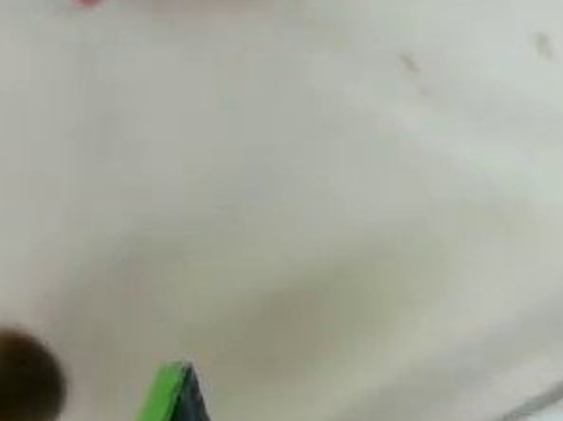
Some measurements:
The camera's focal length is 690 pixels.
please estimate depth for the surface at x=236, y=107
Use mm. 289 millimeters
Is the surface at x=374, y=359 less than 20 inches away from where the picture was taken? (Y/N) Y
